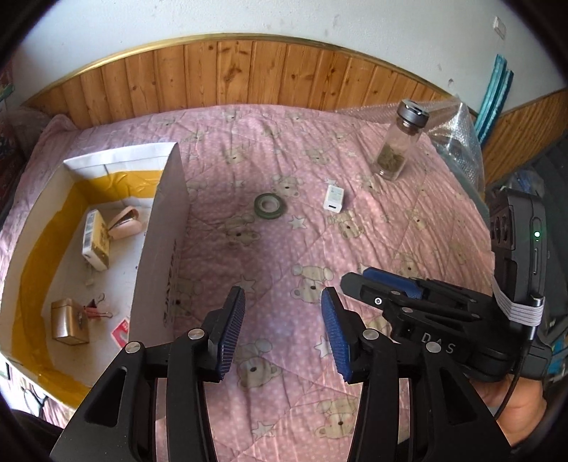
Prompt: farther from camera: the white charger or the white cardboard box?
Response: white charger

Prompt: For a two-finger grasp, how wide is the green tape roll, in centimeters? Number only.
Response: 5

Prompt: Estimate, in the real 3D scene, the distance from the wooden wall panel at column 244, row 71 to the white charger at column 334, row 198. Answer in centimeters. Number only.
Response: 44

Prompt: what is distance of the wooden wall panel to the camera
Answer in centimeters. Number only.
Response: 47

